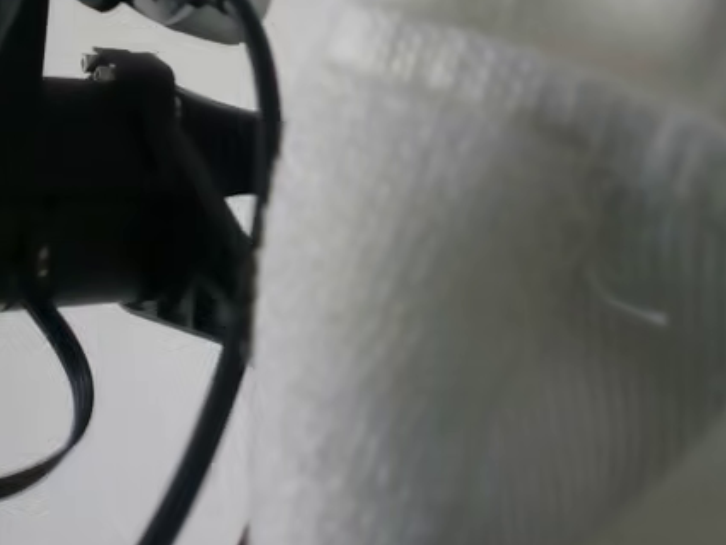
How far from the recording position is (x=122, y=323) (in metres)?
0.50

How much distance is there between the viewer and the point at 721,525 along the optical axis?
262 millimetres

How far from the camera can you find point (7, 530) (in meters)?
0.61

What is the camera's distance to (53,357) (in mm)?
563

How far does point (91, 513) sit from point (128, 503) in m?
0.04

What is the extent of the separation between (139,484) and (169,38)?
210 mm

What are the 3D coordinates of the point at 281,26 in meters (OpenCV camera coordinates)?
(-0.032, -0.095, 0.398)

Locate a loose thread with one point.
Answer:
(656,318)

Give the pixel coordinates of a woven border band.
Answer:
(458, 58)

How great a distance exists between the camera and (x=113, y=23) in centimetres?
51.4

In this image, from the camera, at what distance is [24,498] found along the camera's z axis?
23.42 inches

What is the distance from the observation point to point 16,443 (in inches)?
23.82

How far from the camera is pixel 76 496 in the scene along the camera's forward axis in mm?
542

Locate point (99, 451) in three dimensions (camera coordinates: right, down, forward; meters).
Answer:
(-0.134, 0.091, 0.520)
